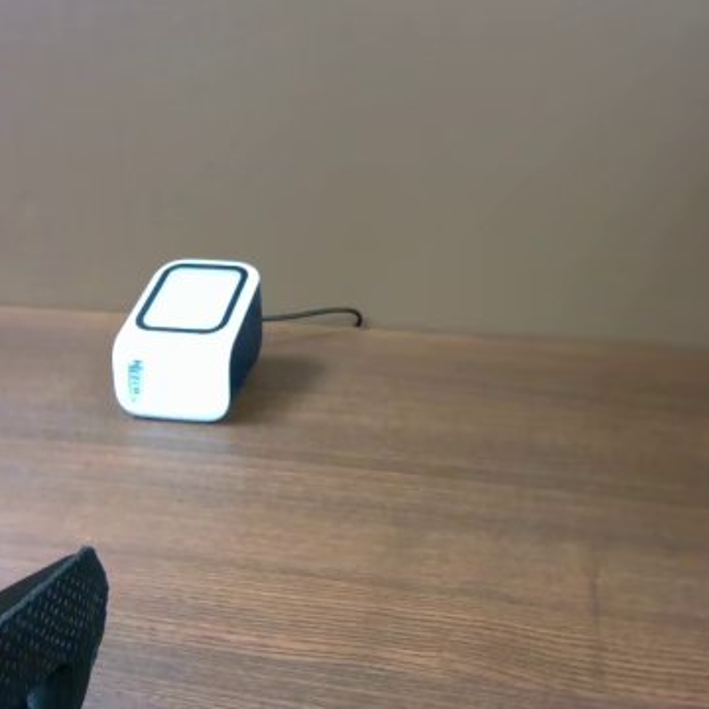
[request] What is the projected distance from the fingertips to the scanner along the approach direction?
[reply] about 35.3 cm
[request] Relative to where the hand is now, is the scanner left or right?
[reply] left
